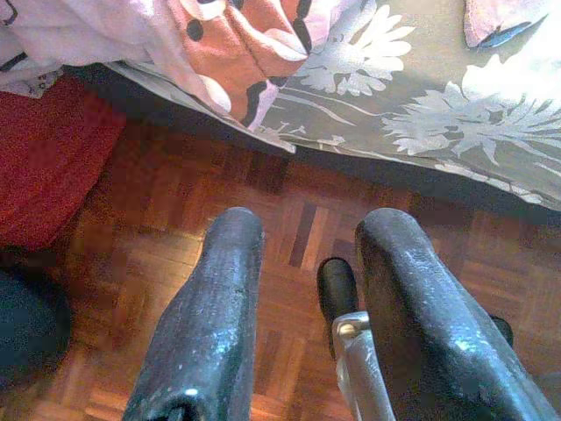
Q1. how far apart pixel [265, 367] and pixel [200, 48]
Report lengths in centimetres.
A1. About 59.6 cm.

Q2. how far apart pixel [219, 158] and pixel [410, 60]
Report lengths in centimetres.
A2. About 49.5 cm.

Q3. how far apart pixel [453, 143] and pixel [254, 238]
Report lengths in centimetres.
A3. About 33.8 cm.

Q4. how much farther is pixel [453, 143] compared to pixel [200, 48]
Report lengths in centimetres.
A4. About 12.7 cm.

